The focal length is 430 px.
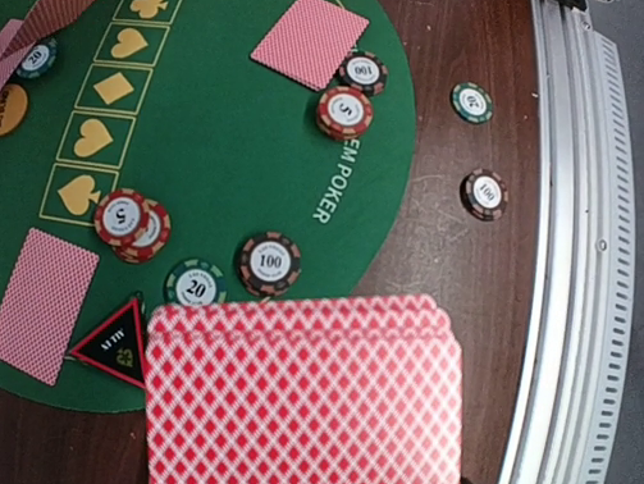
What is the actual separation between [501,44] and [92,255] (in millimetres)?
409

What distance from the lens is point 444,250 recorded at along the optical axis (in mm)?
318

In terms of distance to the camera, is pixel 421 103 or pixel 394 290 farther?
pixel 421 103

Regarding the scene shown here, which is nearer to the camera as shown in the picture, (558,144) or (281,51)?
(281,51)

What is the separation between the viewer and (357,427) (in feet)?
0.249

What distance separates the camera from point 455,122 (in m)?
0.344

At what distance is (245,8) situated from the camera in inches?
13.10

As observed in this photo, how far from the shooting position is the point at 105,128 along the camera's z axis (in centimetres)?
29.1

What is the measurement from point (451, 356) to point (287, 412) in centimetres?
3.5

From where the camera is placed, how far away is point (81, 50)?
30.1 centimetres

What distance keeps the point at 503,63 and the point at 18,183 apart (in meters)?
0.436

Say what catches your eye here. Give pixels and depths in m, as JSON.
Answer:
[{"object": "mat", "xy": [222, 128], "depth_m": 0.306}, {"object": "deck", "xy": [304, 435], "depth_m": 0.074}]

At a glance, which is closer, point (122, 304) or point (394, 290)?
point (122, 304)

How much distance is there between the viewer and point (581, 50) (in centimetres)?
39.9

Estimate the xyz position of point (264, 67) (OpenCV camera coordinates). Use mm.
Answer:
(-45, -139, 322)

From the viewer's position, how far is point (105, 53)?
304 mm

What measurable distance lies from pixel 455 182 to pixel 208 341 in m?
0.294

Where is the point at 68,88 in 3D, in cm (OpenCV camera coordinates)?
(-20.2, -12.8, 29.3)
